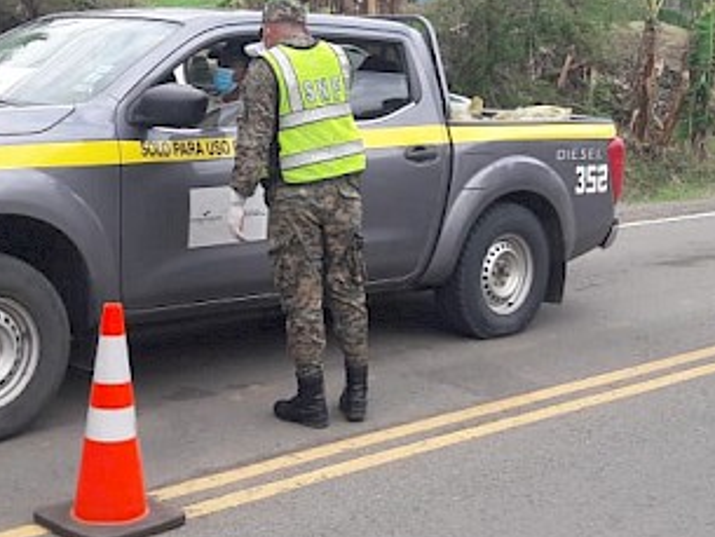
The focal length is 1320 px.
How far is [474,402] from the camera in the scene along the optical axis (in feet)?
21.3

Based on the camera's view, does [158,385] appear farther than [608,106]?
No

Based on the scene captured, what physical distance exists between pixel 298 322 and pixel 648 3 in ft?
45.6

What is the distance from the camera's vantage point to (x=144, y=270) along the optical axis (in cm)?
588

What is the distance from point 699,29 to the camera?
1888cm

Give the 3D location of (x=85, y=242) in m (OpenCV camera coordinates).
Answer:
(-1.16, -0.11, 5.60)

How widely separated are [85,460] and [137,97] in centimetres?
191

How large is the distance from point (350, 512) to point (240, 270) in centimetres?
170

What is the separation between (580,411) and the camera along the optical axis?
644 centimetres

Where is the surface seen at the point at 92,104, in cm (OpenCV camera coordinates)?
(-117, -72, 576)

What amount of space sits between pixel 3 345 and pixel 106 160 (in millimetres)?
909

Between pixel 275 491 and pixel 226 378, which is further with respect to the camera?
pixel 226 378

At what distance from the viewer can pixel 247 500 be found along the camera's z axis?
5.02 metres

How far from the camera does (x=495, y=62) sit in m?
18.4

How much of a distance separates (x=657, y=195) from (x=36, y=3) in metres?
8.29

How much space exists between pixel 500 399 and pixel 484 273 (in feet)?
4.26

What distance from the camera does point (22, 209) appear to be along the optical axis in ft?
17.6

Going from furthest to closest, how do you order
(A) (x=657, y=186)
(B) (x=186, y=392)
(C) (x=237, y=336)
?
(A) (x=657, y=186) → (C) (x=237, y=336) → (B) (x=186, y=392)

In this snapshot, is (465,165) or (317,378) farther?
(465,165)

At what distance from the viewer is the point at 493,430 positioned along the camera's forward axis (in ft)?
19.9

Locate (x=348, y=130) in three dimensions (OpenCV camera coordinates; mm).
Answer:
(-44, -631, 6024)

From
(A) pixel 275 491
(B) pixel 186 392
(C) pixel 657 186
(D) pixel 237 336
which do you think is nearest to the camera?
(A) pixel 275 491

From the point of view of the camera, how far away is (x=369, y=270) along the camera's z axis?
6.96 meters
